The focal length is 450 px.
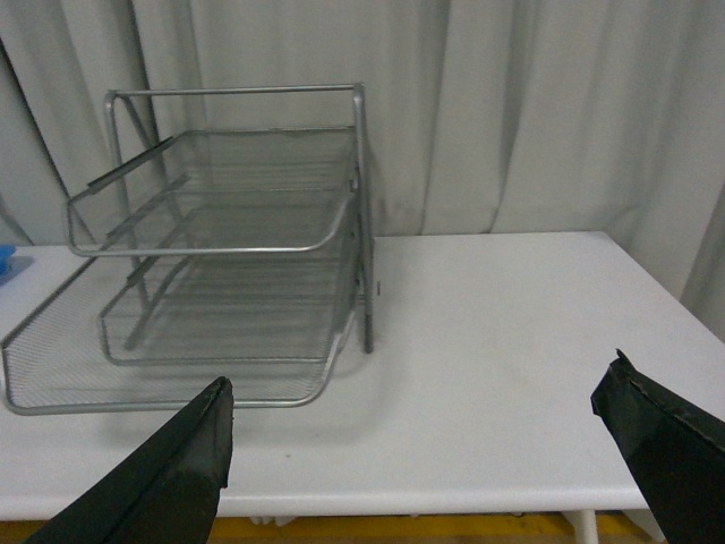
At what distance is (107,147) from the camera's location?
644 millimetres

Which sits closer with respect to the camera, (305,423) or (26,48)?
(305,423)

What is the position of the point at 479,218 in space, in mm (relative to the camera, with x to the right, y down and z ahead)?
(187, -95, 724)

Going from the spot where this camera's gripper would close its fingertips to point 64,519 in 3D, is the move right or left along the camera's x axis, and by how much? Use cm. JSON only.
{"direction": "left", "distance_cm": 5.0}

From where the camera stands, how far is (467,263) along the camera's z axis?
667mm

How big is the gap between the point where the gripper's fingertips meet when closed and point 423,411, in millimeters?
353

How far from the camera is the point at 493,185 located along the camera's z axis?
2.268 ft

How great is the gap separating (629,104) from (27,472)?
0.807 meters

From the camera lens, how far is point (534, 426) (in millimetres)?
414

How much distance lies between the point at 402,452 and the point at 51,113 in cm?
64.6

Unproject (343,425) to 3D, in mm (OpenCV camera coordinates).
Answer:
(-18, 138, 420)

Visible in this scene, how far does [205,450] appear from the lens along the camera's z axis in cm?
8.4

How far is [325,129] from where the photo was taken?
0.639 metres

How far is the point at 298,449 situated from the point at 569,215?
1.844ft

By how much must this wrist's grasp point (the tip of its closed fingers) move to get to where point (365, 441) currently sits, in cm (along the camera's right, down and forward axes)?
(-0.6, 12.5, 30.4)

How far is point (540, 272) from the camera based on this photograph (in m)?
0.642

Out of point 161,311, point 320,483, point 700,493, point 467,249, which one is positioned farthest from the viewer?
point 467,249

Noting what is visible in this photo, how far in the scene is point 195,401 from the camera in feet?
0.289

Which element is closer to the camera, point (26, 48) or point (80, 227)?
point (80, 227)

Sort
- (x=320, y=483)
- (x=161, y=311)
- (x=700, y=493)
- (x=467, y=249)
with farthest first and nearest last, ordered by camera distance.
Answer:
(x=467, y=249)
(x=161, y=311)
(x=320, y=483)
(x=700, y=493)

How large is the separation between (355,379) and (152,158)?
0.375 metres

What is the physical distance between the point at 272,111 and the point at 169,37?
154 mm

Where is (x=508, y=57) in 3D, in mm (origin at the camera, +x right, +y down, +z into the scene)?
(191, -290, 590)

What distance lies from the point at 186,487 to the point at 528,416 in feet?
1.332

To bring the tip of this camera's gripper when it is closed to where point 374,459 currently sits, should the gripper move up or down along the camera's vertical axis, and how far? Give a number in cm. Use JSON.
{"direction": "down", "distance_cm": 13.5}

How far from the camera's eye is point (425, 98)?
24.48 inches

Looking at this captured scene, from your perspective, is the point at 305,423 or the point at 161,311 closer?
the point at 305,423
